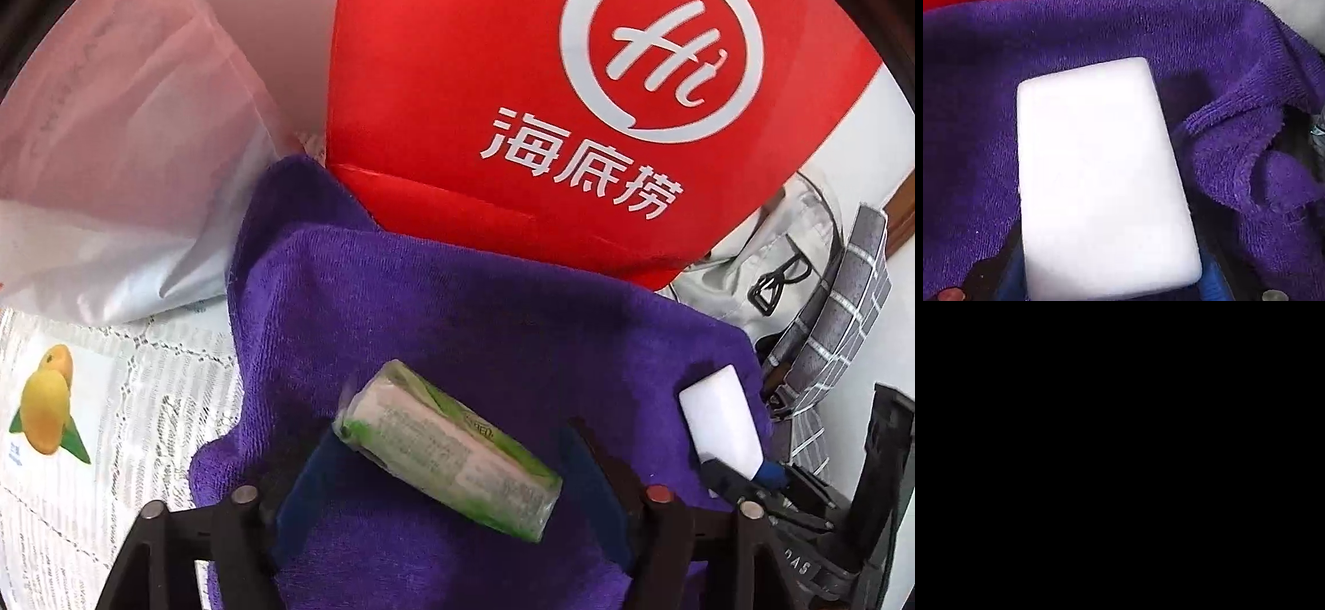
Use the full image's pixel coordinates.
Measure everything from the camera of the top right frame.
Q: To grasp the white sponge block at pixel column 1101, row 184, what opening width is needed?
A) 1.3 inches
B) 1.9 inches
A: B)
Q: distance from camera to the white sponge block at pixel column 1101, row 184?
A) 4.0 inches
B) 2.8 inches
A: A)
